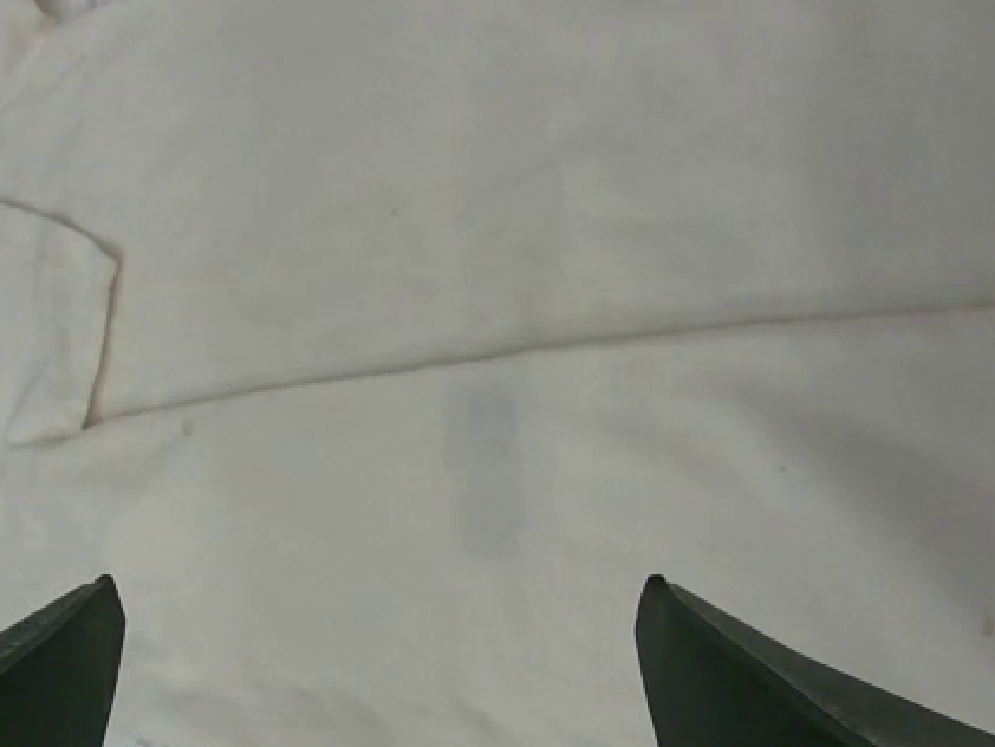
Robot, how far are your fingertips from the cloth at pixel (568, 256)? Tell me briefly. That's about 18.0 cm.
